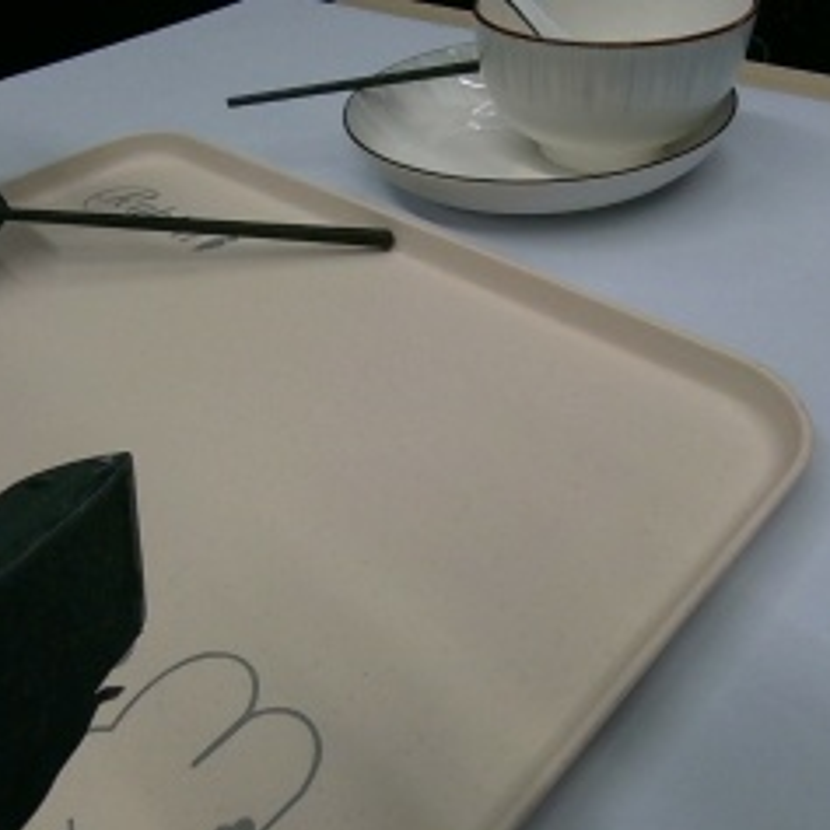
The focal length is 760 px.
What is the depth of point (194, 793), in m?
0.16
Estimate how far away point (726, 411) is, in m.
0.23
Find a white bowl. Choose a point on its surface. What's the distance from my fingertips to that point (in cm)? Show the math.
Where the fingertips would meet: at (493, 464), depth: about 11.2 cm
White bowl: at (611, 89), depth: about 28.8 cm
Forward = object depth - fingertip depth = 28.8 - 11.2 = 17.6 cm
Right of the fingertips: about 5.9 cm
Down from the fingertips: about -13.2 cm
Total distance = sqrt(forward^2 + right^2 + down^2) = sqrt(17.6^2 + 5.9^2 + (-13.2)^2) = 22.8 cm
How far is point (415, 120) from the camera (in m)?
0.38
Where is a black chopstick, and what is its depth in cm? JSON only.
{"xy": [457, 68], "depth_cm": 37.5}
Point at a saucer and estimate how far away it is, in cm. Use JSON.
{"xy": [432, 131], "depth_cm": 37.8}
